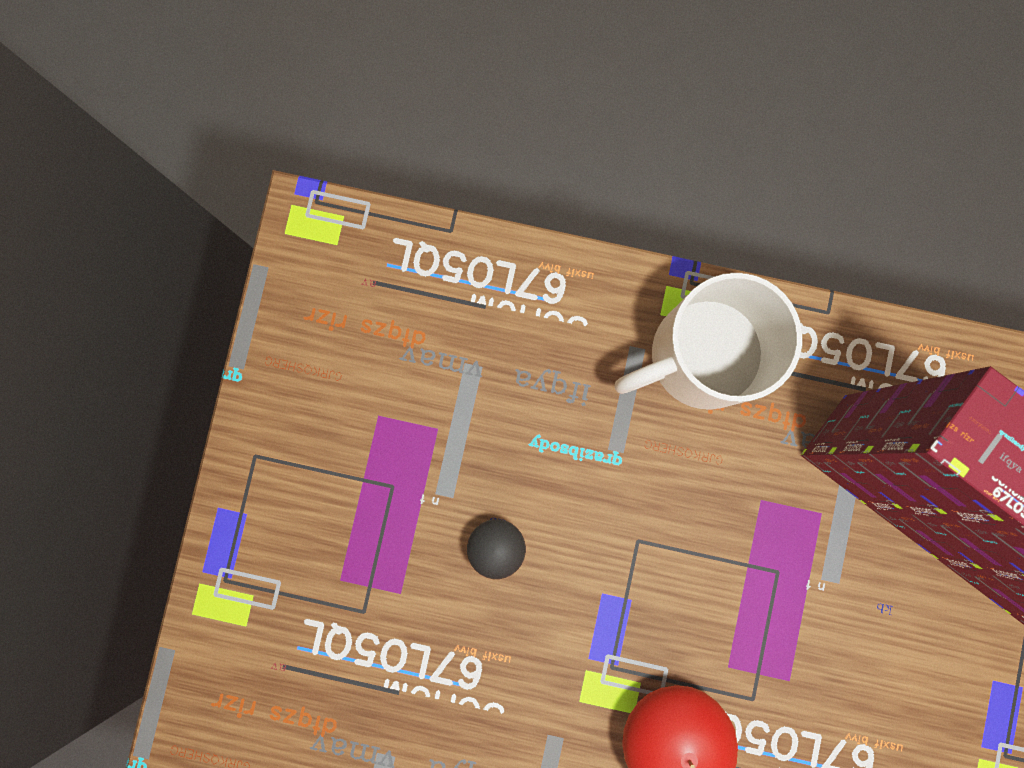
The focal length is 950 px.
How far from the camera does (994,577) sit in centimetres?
58.6

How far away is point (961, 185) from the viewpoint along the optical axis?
1.42 meters

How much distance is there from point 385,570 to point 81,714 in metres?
0.45

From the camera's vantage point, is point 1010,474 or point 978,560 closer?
point 1010,474

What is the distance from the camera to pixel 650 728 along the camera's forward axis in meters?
0.59

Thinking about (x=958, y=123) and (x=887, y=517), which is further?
(x=958, y=123)

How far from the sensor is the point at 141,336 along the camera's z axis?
2.782 ft

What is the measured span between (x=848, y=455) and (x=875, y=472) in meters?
0.02

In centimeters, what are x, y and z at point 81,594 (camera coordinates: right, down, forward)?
(-38.3, 18.7, 84.1)

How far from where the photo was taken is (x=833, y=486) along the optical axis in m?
0.66

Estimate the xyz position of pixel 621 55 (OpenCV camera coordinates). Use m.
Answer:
(0.166, -0.499, 1.436)

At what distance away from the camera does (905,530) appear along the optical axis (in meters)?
0.64

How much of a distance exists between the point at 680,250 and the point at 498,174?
0.30 meters

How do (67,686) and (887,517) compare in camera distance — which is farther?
(67,686)

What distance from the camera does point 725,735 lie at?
589 mm

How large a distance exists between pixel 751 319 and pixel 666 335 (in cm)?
8.7

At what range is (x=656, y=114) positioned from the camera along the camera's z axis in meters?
1.43
